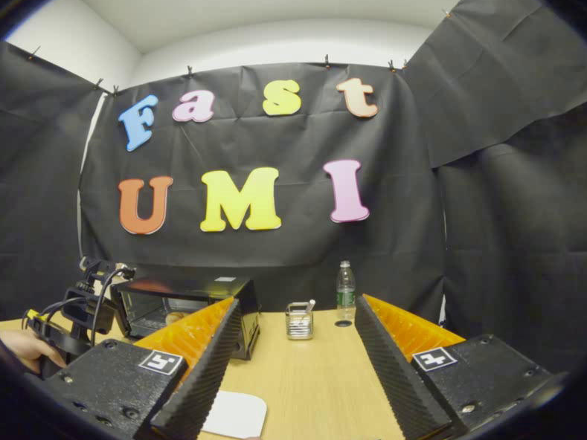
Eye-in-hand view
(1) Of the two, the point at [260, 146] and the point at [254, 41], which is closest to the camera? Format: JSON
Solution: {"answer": "point at [260, 146]"}
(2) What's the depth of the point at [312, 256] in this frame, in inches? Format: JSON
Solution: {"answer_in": 38.6}
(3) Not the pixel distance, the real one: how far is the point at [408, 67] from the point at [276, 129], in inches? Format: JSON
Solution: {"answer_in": 35.9}
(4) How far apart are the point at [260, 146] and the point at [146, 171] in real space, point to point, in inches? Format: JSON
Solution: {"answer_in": 23.2}
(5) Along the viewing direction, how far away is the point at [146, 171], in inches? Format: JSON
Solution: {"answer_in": 39.3}
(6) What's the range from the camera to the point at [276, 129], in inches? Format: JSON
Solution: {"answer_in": 41.5}
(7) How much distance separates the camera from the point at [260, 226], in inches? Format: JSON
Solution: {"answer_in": 39.4}
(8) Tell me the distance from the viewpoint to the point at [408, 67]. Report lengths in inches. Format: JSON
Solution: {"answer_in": 38.8}
